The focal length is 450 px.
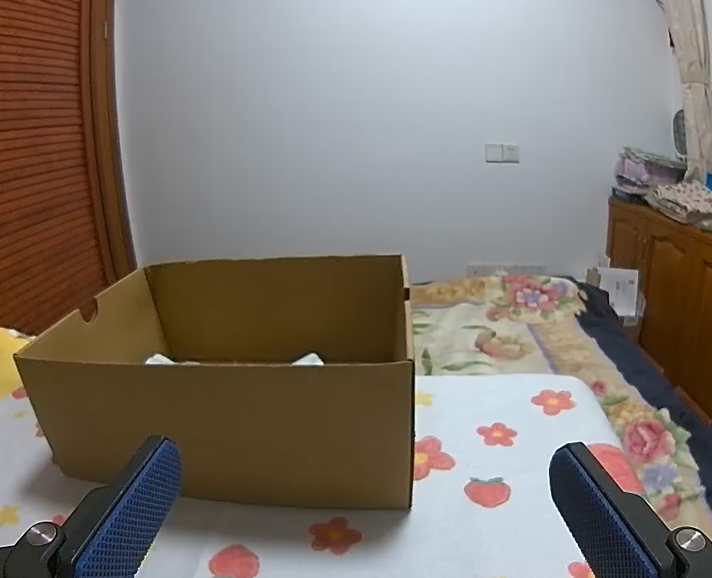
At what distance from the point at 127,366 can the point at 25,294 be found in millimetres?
907

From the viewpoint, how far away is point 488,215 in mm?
2090

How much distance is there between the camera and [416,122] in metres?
1.968

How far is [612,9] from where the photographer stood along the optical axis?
65.04 inches

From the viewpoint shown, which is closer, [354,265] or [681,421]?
[354,265]

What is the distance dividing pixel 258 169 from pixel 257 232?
0.320 m

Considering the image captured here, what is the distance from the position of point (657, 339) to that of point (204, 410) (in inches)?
75.29

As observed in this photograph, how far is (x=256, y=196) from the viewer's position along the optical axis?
2147mm

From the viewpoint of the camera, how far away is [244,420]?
26.2 cm

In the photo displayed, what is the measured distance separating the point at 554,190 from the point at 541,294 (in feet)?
3.107

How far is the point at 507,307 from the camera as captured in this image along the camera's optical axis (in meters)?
1.277

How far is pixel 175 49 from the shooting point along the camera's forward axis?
190.6cm

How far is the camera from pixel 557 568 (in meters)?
0.218

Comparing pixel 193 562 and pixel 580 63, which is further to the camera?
pixel 580 63

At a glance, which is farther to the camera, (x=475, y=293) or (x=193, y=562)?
(x=475, y=293)

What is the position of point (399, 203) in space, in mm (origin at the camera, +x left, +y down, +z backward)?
(-205, -411, -2109)

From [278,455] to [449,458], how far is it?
0.466 ft

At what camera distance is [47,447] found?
0.343 meters

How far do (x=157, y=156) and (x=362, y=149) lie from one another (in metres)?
1.068

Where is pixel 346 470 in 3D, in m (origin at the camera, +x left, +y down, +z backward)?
(0.006, 0.117, -0.273)

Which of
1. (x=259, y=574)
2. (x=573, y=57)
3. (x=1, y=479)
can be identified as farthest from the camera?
(x=573, y=57)

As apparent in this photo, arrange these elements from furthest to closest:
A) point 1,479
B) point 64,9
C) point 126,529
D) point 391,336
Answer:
point 64,9, point 391,336, point 1,479, point 126,529

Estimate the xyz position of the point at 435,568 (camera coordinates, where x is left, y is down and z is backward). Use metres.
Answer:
(-0.048, 0.172, -0.234)
